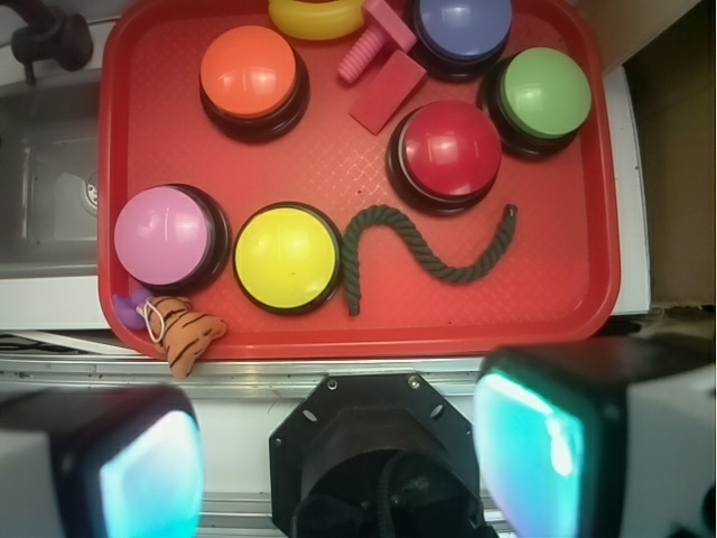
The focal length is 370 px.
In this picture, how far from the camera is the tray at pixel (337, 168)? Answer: approx. 29.6 centimetres
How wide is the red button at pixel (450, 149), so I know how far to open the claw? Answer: approx. 7.5 centimetres
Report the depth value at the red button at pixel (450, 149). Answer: approx. 26.1 centimetres
